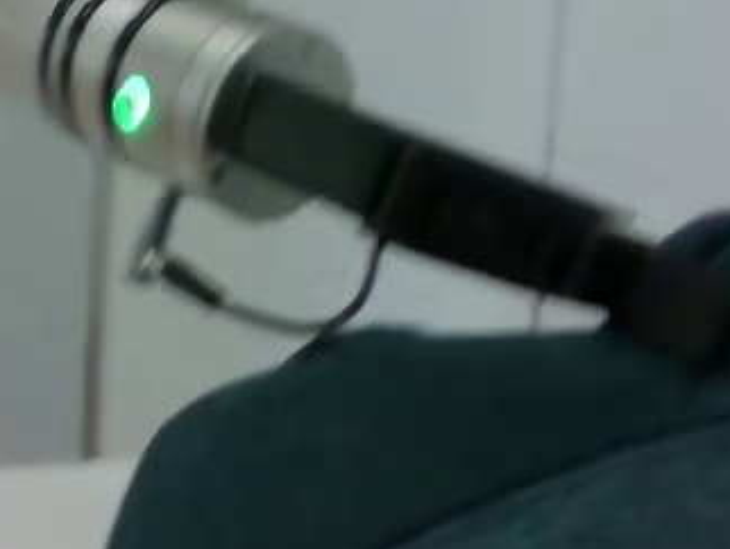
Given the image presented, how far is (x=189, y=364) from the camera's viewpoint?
1.15 m

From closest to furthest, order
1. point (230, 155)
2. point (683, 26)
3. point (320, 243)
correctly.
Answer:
point (230, 155) → point (683, 26) → point (320, 243)

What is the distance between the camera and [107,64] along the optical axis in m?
0.39

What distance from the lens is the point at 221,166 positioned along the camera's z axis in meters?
0.37

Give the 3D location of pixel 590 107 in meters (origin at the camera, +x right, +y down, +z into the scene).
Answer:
(0.112, -0.084, 0.698)

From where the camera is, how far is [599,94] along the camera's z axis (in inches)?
27.25

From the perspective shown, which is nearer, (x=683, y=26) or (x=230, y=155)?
(x=230, y=155)

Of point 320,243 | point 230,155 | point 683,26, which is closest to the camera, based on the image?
point 230,155

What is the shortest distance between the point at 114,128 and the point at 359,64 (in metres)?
0.50

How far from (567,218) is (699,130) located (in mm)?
359

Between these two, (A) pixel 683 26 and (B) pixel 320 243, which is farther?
(B) pixel 320 243

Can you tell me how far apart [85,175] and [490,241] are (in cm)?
101.0

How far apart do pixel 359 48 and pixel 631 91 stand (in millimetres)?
248

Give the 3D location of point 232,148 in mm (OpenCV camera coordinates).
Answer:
(-35, -34, 364)

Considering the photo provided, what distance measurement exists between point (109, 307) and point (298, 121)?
0.99 m

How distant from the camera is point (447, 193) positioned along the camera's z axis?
0.31m

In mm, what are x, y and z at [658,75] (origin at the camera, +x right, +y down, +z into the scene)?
(136, -93, 656)

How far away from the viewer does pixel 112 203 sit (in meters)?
1.28

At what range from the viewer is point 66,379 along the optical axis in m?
1.32

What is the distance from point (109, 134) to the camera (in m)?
0.40

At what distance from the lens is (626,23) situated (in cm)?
67.2

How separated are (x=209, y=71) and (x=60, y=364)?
3.266 feet

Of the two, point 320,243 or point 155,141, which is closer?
point 155,141
